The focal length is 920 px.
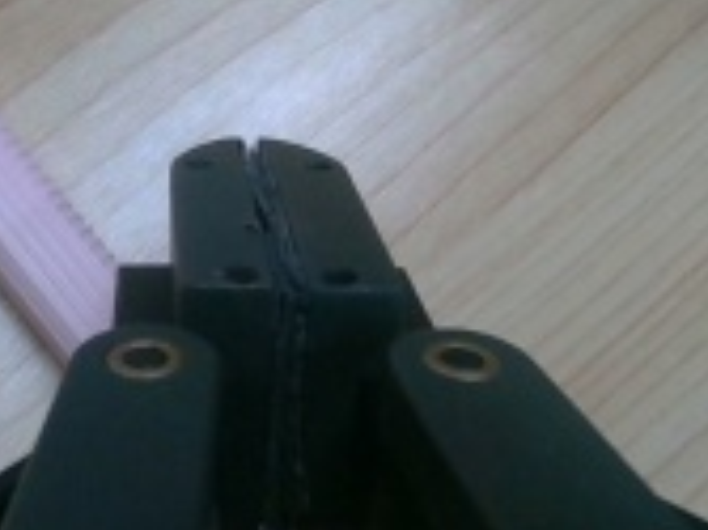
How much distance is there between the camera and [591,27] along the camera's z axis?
149mm

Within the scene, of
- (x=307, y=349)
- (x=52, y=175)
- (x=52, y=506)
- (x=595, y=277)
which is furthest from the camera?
(x=595, y=277)

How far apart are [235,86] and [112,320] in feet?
0.14

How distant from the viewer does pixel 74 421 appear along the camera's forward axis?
66mm

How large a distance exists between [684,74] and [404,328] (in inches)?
3.42

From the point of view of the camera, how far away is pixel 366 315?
84 mm

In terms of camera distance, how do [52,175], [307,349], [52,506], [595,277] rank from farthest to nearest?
[595,277]
[52,175]
[307,349]
[52,506]

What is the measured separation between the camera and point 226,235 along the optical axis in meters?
0.09

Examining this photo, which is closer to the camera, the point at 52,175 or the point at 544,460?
the point at 544,460

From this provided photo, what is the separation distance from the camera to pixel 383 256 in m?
0.09

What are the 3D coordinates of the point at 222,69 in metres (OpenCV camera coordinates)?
(-0.019, -0.027, 0.127)

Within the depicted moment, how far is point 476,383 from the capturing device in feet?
0.25

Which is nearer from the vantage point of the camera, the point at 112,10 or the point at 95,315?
the point at 95,315

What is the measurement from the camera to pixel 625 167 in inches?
5.60

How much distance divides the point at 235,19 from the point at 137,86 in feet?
0.06

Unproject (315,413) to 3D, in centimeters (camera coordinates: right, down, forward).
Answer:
(-0.4, 1.3, 8.4)

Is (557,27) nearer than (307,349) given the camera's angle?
No

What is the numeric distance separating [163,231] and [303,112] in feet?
0.09

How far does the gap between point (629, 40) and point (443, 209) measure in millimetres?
45

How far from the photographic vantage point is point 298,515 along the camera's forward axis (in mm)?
85

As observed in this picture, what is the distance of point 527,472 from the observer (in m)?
0.07

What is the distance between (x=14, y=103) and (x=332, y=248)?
0.176 ft

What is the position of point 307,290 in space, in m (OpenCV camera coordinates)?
(-0.004, 0.002, 0.083)
